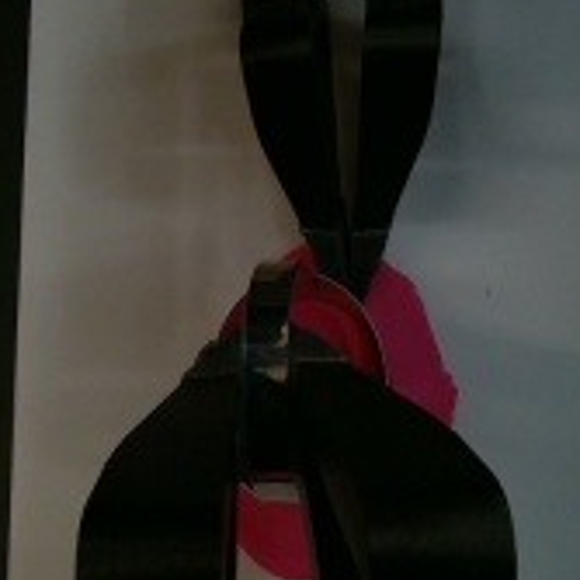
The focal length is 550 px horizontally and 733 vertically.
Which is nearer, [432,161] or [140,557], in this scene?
[140,557]

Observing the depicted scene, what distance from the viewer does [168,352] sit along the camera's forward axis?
0.196 metres

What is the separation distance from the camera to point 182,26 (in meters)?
0.210

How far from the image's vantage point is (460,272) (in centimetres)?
19.4

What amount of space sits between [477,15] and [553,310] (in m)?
0.083

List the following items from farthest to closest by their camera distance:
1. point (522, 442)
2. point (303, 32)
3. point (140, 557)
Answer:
point (522, 442) → point (303, 32) → point (140, 557)

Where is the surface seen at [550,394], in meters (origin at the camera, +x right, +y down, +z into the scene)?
(0.085, 0.026, 0.188)

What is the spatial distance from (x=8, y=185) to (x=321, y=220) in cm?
13.0

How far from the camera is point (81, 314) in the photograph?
0.654ft

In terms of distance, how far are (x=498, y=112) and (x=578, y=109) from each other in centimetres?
2.6

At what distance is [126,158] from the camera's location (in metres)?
0.205

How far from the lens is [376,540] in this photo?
0.237ft

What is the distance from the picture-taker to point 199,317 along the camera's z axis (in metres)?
0.197

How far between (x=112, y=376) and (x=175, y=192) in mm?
57

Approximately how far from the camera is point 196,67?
20.8 cm

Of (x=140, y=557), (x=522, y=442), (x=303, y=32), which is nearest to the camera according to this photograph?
(x=140, y=557)

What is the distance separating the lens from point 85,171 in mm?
206

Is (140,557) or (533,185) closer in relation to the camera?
(140,557)

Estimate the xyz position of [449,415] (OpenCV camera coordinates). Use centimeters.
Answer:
(5.2, 3.1, 18.5)

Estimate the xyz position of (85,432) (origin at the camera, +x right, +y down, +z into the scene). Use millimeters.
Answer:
(-76, 40, 194)

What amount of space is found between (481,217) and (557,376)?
0.047 m

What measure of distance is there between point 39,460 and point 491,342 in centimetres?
16.4

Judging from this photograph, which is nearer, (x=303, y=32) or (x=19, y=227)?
(x=303, y=32)
